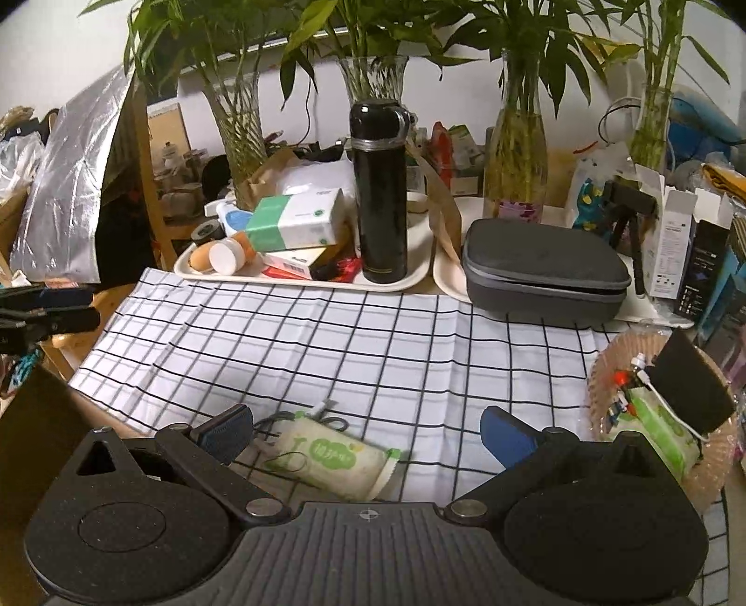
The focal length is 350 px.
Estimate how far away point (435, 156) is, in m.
0.766
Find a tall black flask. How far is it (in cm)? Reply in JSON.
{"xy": [379, 123], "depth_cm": 32.6}
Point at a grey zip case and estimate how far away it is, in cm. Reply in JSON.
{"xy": [532, 272], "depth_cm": 34.5}
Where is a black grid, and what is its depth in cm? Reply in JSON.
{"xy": [413, 369], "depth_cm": 36.9}
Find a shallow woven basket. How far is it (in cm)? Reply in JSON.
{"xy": [630, 341], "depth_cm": 33.5}
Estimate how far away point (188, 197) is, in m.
0.890
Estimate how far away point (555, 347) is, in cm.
36.7
